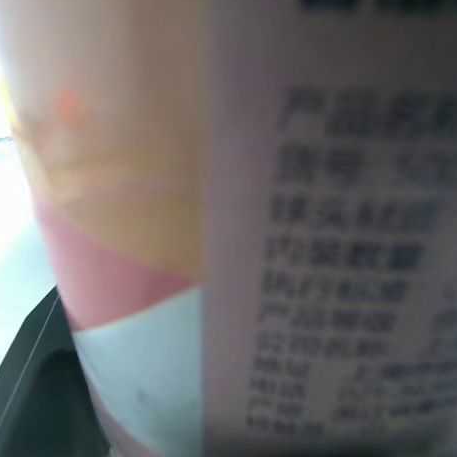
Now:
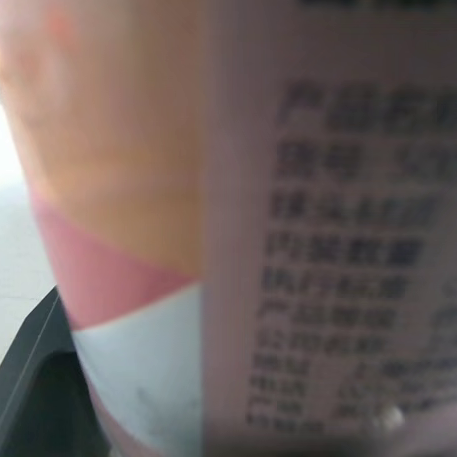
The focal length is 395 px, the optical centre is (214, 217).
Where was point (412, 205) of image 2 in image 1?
moved
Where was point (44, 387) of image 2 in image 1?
on the gripper
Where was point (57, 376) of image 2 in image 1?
on the gripper
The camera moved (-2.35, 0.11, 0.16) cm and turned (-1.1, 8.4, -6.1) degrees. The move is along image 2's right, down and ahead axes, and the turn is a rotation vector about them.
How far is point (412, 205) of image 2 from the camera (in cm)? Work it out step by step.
In image 1: it moved, so can't triangulate
Estimated depth ≈ 4.4 cm
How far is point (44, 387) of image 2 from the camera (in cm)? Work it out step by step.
In image 1: it moves with the camera, so can't triangulate
Estimated depth ≈ 6.0 cm
